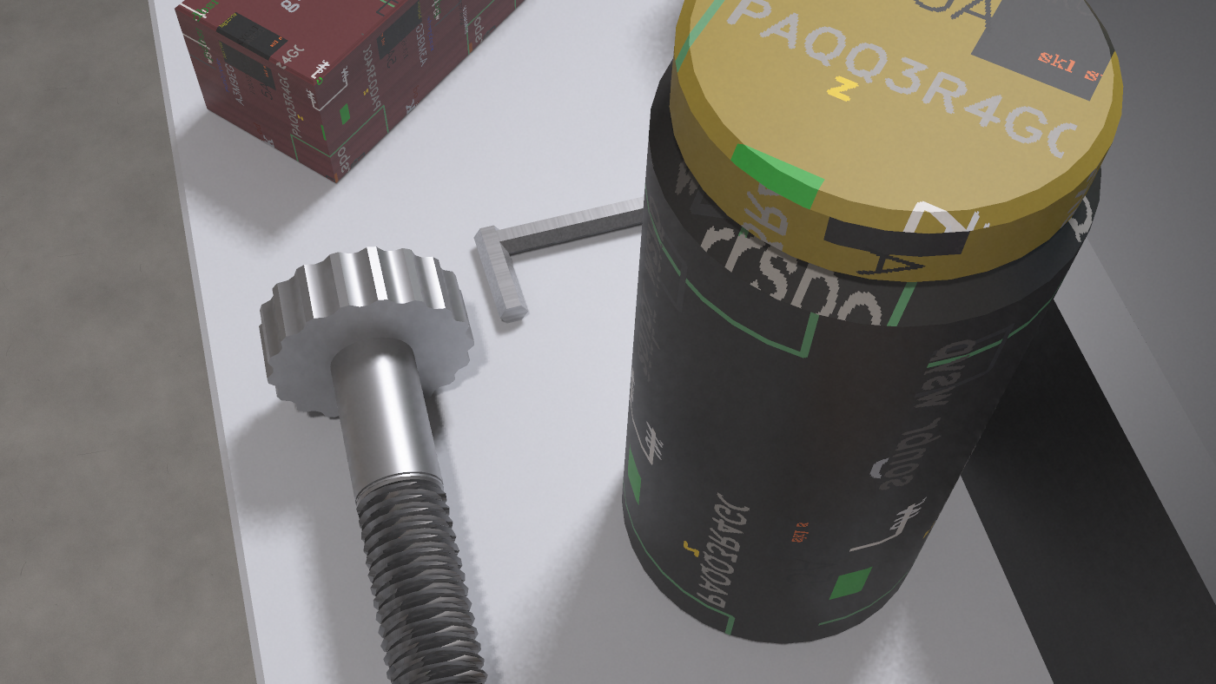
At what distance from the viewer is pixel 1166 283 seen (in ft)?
1.172

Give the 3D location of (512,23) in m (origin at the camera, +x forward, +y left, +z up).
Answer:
(0.408, 0.029, 0.096)

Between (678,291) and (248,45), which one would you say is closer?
(678,291)

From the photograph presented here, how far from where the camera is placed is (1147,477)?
244 millimetres

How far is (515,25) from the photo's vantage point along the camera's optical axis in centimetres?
40.7

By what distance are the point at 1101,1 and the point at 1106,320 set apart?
0.191 meters

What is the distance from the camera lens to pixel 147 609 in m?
0.991

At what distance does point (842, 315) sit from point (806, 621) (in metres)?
0.114

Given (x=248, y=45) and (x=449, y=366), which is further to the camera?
(x=248, y=45)

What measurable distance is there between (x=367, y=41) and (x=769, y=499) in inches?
6.98

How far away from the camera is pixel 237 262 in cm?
35.7

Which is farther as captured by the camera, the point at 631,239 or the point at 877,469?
the point at 631,239

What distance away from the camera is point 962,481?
327 mm

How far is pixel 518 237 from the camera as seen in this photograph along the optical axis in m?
0.356

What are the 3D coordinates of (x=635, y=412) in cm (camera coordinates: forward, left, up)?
(26.7, -0.5, -1.4)

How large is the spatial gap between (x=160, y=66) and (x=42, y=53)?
1.002 meters

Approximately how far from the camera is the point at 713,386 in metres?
0.222
